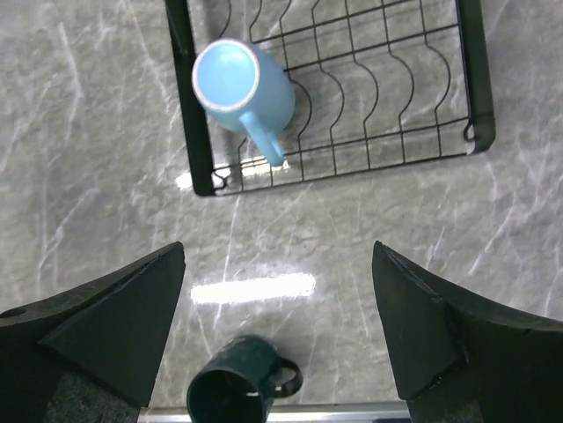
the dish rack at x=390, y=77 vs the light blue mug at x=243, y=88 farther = The dish rack
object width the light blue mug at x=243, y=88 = 72 millimetres
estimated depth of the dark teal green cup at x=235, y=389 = 424 millimetres
